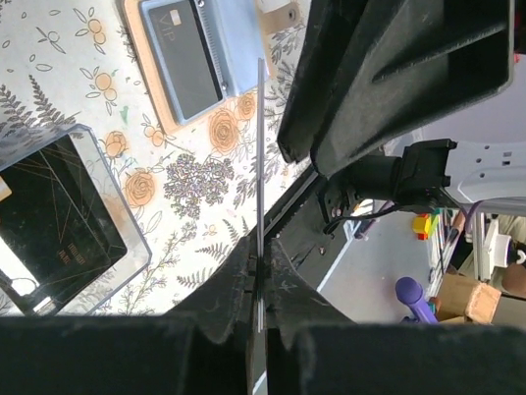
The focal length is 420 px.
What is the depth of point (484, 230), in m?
1.45
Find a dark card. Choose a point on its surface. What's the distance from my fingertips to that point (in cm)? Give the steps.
Where the fingertips would meet: pixel (258, 246), depth ≈ 14.9 cm
Dark card: pixel (184, 58), depth ≈ 34.1 cm
Ahead = object depth - fingertip depth = 34.1 - 14.9 = 19.2 cm
Right of the fingertips ≈ -6.3 cm
Down from the fingertips ≈ -12.8 cm
Total distance = sqrt(ahead^2 + right^2 + down^2) = sqrt(19.2^2 + (-6.3)^2 + (-12.8)^2) = 23.9 cm
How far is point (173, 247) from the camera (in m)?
0.36
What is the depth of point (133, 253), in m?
0.27
